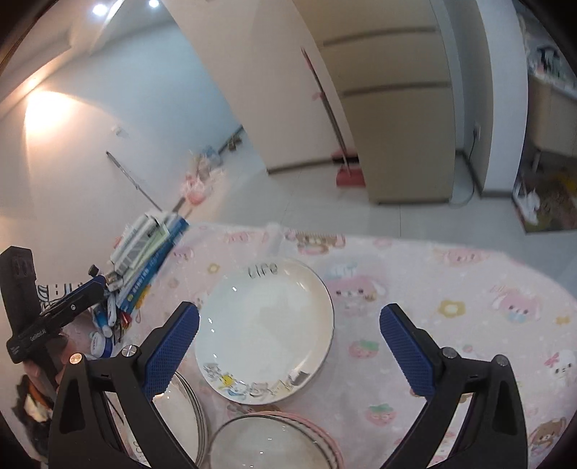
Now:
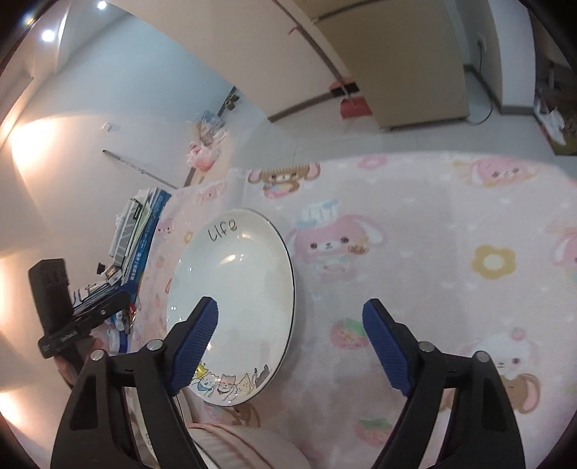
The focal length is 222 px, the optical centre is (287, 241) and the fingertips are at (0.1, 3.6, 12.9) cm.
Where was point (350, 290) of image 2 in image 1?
[363, 322]
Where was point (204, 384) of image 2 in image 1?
[234, 391]
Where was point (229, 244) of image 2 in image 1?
[267, 283]
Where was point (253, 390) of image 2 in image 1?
[290, 391]
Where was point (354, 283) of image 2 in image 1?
[365, 318]
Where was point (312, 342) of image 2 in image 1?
[335, 355]
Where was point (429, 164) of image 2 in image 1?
[419, 250]
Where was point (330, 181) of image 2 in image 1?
[352, 251]
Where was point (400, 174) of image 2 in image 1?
[400, 253]
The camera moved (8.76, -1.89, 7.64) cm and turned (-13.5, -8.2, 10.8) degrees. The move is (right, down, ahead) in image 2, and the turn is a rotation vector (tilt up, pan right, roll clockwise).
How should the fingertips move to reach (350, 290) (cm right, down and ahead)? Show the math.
Same point in image 1: (363, 322)
Lens distortion: too large to triangulate
Estimated depth: about 15.9 cm
Right of the camera: about 4.7 cm
Down from the camera: about 3.7 cm
From the fingertips = (right, down, depth) - fingertips = (4.7, 3.7, 15.9) - (0.1, 3.6, 12.9) = (4.6, 0.1, 3.0) cm
Is that point where the fingertips would close? no
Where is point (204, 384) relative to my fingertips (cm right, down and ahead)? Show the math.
Same point in image 1: (234, 391)
Lens distortion: too large to triangulate
Estimated depth: about 18.4 cm
Right of the camera: about -8.6 cm
Down from the camera: about 14.9 cm
From the fingertips = (right, down, depth) - fingertips = (-8.6, 14.9, 18.4) - (0.1, 3.6, 12.9) = (-8.7, 11.3, 5.5) cm
Is that point where the fingertips would close? no
